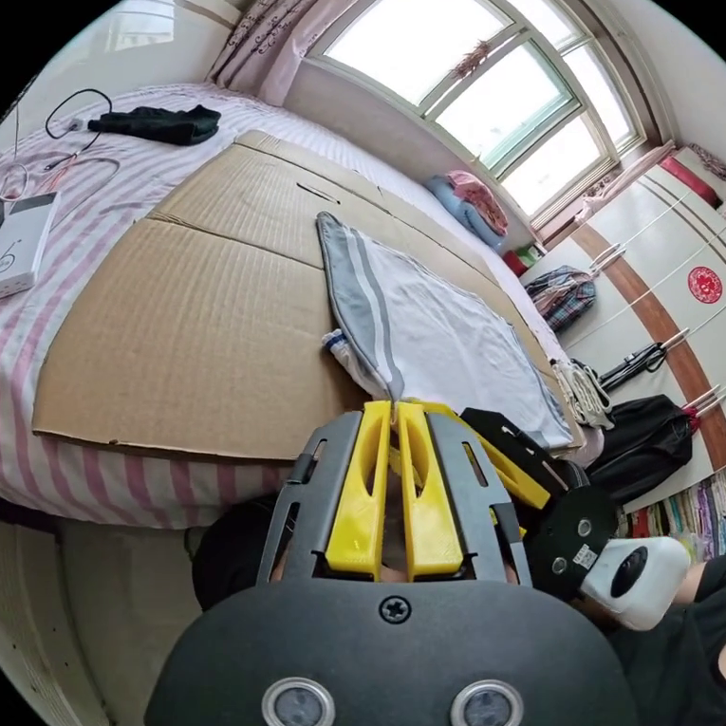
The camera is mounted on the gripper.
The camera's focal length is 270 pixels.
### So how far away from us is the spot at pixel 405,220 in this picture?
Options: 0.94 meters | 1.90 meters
0.94 meters

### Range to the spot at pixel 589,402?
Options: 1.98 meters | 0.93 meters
0.93 meters

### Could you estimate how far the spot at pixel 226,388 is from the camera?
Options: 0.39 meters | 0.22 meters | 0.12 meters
0.22 meters

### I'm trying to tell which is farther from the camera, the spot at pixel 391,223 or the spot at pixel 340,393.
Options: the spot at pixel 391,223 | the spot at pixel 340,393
the spot at pixel 391,223

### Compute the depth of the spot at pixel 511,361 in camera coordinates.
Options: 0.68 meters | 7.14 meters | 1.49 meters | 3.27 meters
0.68 meters

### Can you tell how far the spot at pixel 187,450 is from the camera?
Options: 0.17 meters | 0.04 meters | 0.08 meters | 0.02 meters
0.17 meters

